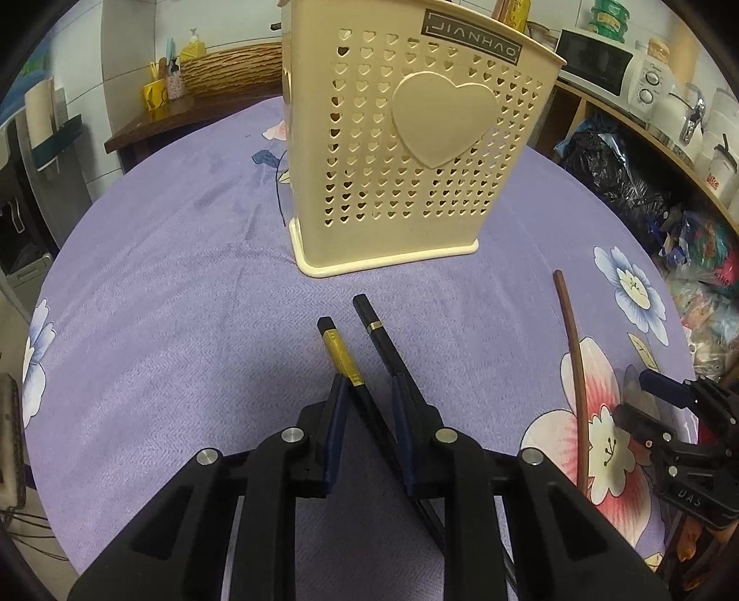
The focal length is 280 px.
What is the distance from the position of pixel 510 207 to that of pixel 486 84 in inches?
7.26

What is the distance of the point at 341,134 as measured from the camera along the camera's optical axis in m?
0.10

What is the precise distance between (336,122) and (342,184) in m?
0.03

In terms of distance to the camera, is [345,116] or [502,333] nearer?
[345,116]

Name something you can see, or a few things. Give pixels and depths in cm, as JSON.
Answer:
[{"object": "purple table", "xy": [185, 324], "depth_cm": 13.4}, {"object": "cream utensil holder", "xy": [406, 153], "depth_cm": 11.6}]

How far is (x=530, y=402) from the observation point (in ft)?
0.44

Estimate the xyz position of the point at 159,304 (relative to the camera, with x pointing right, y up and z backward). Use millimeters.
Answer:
(-129, 4, -138)

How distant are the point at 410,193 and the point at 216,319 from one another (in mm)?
125

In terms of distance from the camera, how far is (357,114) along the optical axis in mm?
93

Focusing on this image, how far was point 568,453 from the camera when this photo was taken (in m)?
0.12

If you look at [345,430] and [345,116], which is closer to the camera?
[345,116]

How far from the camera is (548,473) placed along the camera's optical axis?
0.06 m

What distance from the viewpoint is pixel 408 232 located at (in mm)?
163

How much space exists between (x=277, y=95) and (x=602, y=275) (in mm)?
712

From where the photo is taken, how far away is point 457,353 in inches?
5.77

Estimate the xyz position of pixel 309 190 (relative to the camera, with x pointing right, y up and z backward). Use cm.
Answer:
(-2.8, 5.5, -12.0)

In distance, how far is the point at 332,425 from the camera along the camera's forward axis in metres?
0.08

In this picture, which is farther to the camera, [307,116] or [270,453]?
[307,116]
